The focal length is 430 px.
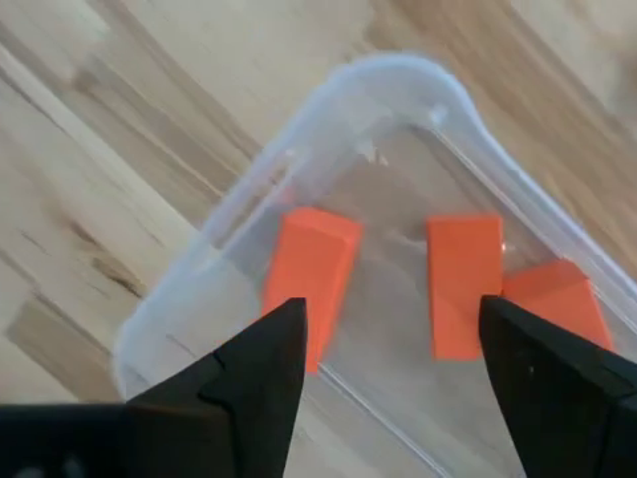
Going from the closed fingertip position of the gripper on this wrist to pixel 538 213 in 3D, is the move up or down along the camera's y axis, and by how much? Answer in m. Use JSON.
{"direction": "up", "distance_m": 0.030}

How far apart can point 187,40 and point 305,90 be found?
57 mm

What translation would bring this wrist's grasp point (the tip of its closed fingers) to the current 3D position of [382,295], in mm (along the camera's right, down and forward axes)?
(10, 8, 96)

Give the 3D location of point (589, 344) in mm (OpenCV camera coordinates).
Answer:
(49, 19, 73)

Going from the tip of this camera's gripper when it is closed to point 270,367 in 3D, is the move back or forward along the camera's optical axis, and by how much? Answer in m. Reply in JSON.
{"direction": "back", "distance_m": 0.032}

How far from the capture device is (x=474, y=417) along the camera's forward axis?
8.23 inches

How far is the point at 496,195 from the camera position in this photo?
17.9 cm

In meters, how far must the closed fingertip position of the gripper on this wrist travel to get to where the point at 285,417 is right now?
0.04

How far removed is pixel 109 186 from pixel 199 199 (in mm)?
47

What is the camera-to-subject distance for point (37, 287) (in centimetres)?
24.5

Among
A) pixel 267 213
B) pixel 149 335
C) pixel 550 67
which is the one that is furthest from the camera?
pixel 149 335

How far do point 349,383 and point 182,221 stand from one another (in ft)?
0.38

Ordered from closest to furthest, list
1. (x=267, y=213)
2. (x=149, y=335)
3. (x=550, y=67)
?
(x=550, y=67) < (x=267, y=213) < (x=149, y=335)

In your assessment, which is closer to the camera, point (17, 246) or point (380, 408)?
point (380, 408)

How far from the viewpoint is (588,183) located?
170 millimetres

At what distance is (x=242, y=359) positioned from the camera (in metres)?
0.07

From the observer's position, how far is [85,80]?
209mm

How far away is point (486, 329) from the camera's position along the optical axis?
0.320ft

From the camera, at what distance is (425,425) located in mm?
216

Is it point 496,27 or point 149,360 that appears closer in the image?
point 496,27

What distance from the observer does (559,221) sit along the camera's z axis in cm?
17.6

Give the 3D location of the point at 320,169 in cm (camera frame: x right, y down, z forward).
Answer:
(0.1, -3.1, 19.5)

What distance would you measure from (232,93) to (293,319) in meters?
0.14

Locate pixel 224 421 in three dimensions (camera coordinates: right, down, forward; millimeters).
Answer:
(-12, 24, 59)

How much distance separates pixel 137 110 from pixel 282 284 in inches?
4.31

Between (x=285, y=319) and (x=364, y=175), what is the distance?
111 mm

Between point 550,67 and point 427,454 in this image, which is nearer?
point 550,67
